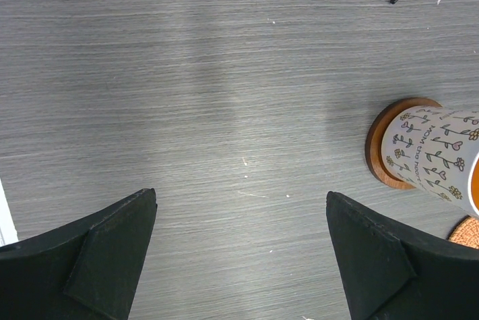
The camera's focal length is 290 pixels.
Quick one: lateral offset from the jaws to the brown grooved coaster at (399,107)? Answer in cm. 17.5 cm to the right
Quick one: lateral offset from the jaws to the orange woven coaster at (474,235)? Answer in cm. 31.8 cm to the right
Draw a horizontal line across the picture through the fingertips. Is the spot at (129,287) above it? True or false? False
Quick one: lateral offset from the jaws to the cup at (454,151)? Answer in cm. 17.3 cm to the right
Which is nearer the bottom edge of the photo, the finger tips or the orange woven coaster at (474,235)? The orange woven coaster at (474,235)
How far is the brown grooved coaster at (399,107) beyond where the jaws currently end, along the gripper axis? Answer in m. 0.171 m
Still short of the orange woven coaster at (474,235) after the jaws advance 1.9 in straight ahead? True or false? True
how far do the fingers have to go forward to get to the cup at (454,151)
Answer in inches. 2.9 in
